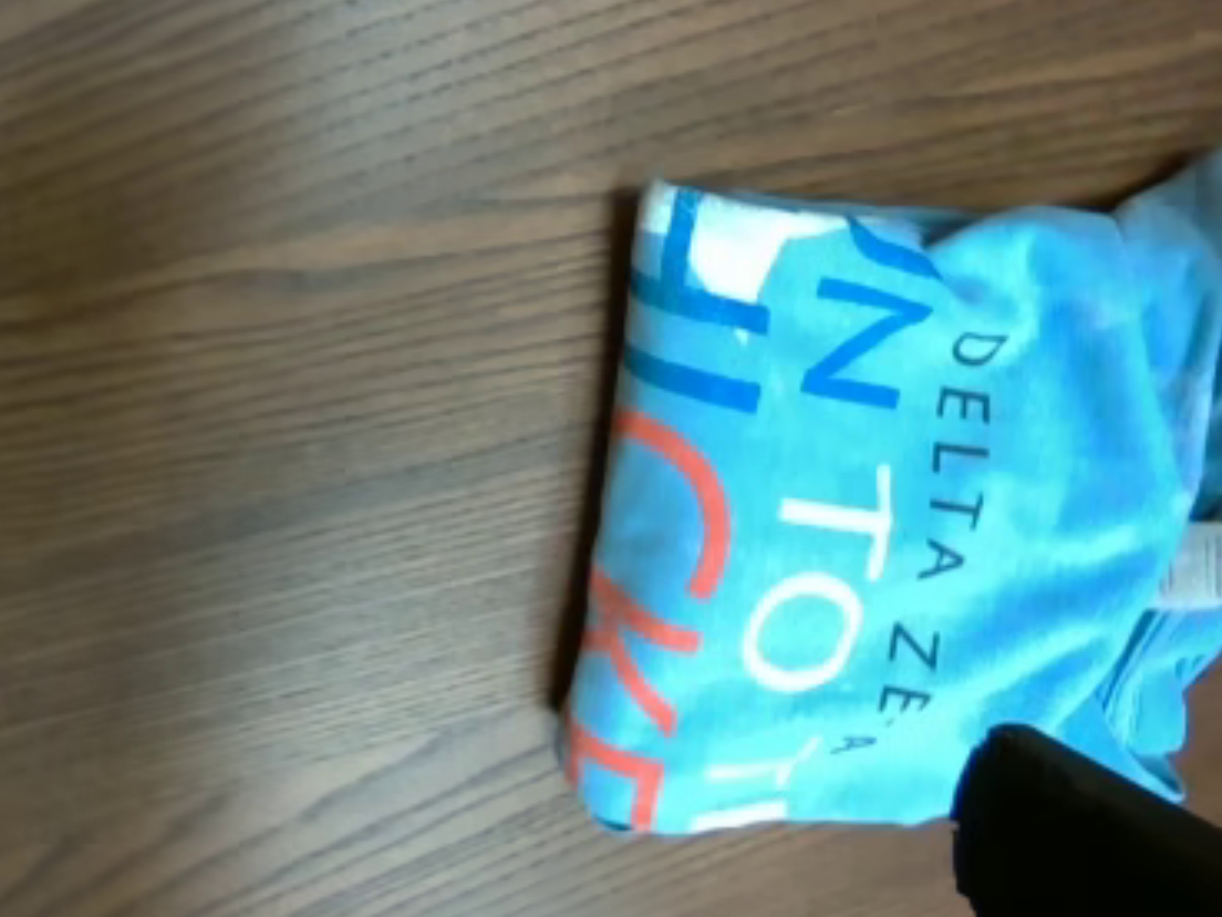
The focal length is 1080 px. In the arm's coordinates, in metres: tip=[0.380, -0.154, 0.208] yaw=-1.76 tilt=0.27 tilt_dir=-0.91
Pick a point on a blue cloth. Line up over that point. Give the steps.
Blue cloth: at (941, 390)
Spot straight below the gripper: (314, 308)
Error right in the image ≈ 0.163 m
Error up in the image ≈ -0.017 m
Image right, in the arm's axes = (cos(yaw), sin(yaw)) = (cos(-1.76), sin(-1.76)) = (-0.188, -0.982)
Image up, in the arm's axes = (-sin(yaw), cos(yaw)) = (0.982, -0.188)
Move = error right × image right + error up × image up = 0.163 × (-0.188, -0.982) + (-0.017) × (0.982, -0.188) = (-0.047, -0.157) m
Target = tip + move = (0.380, -0.154) + (-0.047, -0.157) = (0.333, -0.311) m
Distance to move = √((-0.047)² + (-0.157)²) = 0.164 m
Already lined up (within 0.02 m)? 0.164 ≥ 0.02, so no
